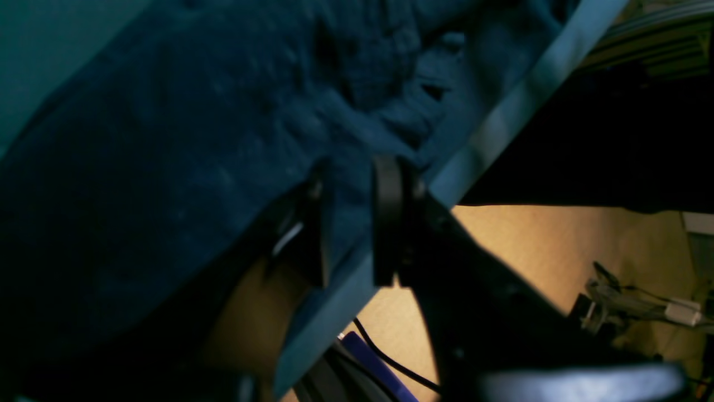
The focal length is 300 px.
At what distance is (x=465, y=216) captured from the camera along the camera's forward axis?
1199mm

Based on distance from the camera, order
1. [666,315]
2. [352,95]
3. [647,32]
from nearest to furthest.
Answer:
[352,95] < [647,32] < [666,315]

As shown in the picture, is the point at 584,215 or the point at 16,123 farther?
the point at 584,215

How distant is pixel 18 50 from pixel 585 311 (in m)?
2.113

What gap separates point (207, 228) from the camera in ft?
0.404

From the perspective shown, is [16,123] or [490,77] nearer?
[16,123]

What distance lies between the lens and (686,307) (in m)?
1.380

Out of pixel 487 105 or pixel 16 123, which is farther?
pixel 487 105

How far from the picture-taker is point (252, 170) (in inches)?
5.08

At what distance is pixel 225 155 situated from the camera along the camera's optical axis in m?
0.120

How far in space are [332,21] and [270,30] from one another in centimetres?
2.8

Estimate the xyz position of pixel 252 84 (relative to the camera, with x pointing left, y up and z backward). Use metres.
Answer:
(0.042, 0.045, -0.114)

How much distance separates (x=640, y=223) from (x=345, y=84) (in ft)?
7.782

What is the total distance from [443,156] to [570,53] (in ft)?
0.594

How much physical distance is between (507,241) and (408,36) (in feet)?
4.363

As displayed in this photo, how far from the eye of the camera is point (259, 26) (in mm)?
108

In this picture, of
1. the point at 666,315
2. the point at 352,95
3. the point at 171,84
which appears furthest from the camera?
the point at 666,315

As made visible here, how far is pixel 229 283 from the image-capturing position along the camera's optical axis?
0.209ft

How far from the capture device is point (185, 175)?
11.4cm

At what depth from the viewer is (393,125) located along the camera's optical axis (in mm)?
170

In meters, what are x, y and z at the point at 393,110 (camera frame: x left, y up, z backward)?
(-0.017, 0.052, -0.169)

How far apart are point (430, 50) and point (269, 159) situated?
0.409ft

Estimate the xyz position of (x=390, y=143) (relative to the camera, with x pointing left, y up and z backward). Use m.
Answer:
(-0.015, 0.034, -0.171)
